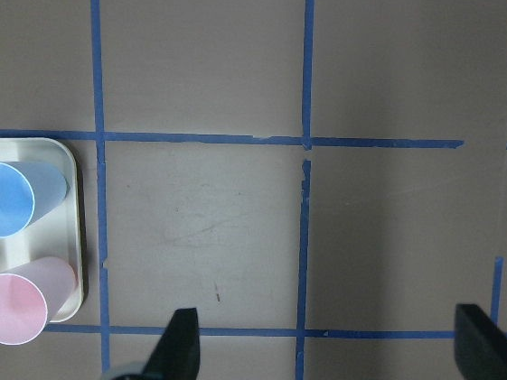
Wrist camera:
Work out how far left or right the cup at <32, 186> is from the claw. Answer: 26.8 centimeters left
Robot self-check: advance 40 centimeters in gripper direction; still short of the cup at <32, 186>? Answer: nope
